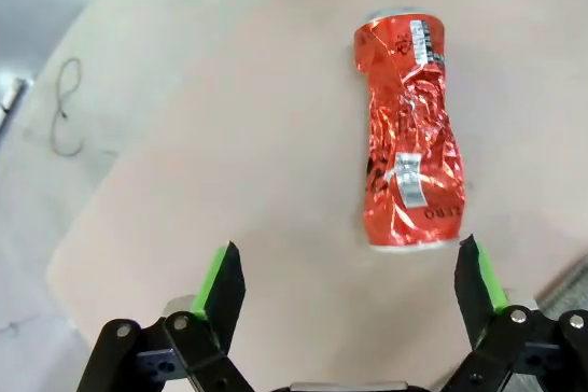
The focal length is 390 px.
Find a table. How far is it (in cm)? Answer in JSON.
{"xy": [226, 198], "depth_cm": 25.3}
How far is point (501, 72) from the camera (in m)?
0.227
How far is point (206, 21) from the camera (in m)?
1.264
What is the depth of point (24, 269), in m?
1.356
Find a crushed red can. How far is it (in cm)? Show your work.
Position in the image: (410, 135)
Opposite edges: (403, 14), (416, 245)
Apparent size = sqrt((416 - 403)^2 + (245 - 14)^2) = 231 px
Real size: about 11.6 cm
Depth = focal length * real size / apparent size = 390 * 11.6 / 231 = 19.6 cm
